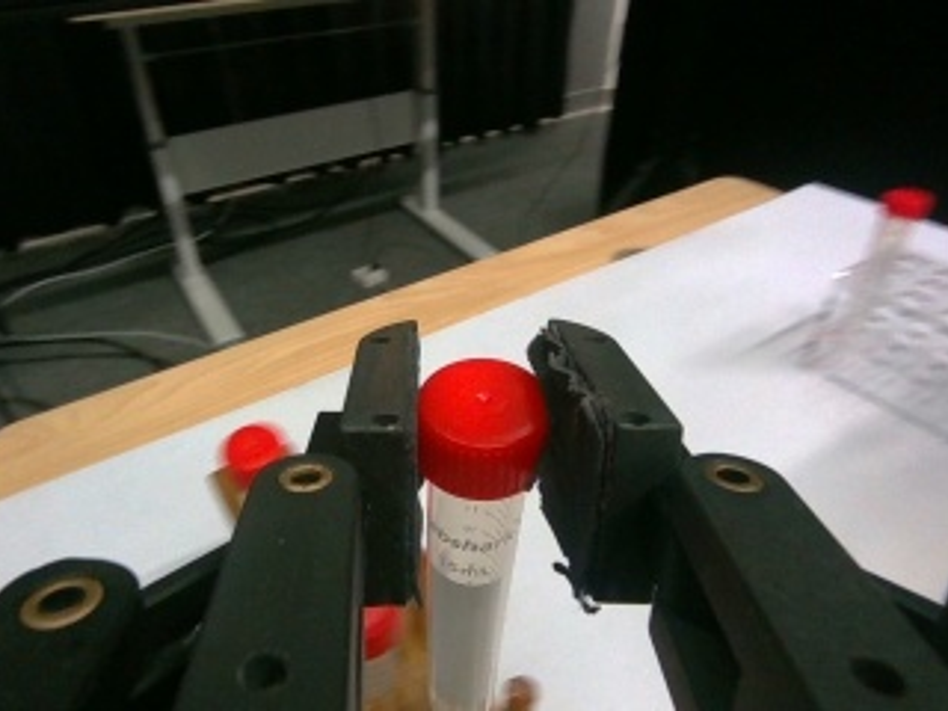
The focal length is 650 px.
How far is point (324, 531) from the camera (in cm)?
6.3
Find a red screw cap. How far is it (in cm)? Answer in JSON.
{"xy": [256, 445], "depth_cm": 20.9}
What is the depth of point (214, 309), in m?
1.597
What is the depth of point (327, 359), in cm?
49.5
